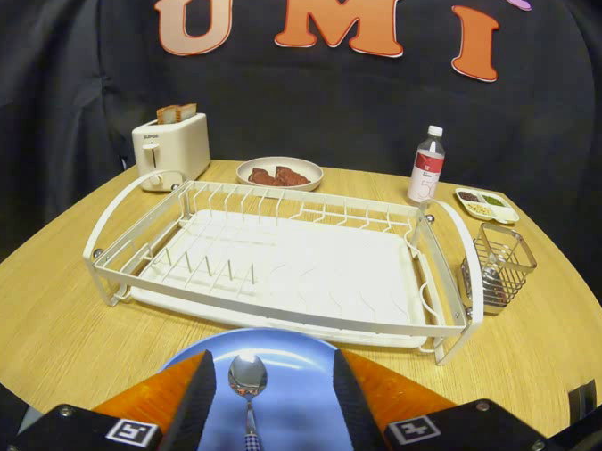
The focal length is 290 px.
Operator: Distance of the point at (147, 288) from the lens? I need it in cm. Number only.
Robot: 25.5
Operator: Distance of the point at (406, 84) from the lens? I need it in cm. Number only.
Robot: 68.3
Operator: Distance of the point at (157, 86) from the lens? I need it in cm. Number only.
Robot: 76.3
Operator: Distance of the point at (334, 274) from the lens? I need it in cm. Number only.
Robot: 37.4
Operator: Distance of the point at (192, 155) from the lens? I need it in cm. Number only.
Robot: 57.4
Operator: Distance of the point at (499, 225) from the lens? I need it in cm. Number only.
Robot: 53.7
